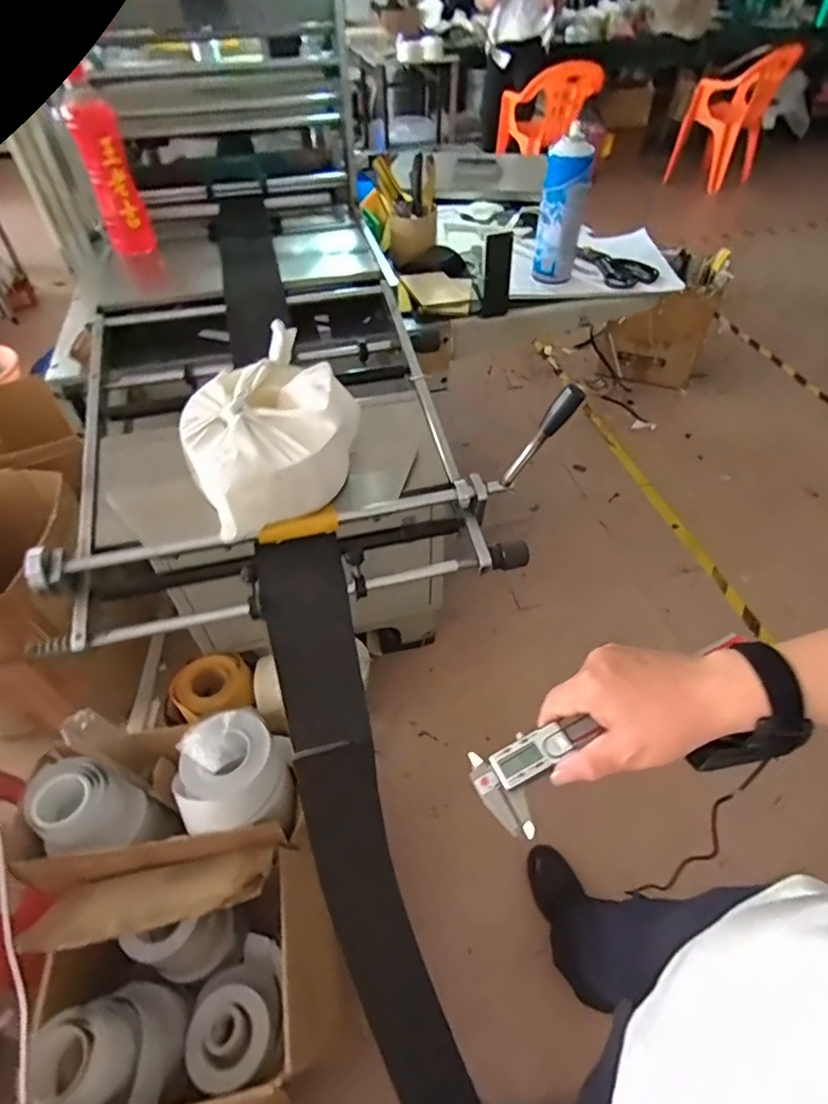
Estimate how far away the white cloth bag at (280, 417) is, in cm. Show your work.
Edges: (220, 537), (360, 410)
Physical size ≈ 18.9 cm
Apparent size = √((360 − 220)² + (537 − 410)²) = 189 px
Focal length ≈ 560 px
Depth = focal length × physical size / apparent size = 560 × 18.9 / 189 = 56.0 cm
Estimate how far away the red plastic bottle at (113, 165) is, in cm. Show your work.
Edges: (80, 94), (142, 257)
Physical size ≈ 25.6 cm
Apparent size = √((142 − 80)² + (257 − 94)²) = 174 px
Depth = focal length × physical size / apparent size = 560 × 25.6 / 174 = 82.4 cm
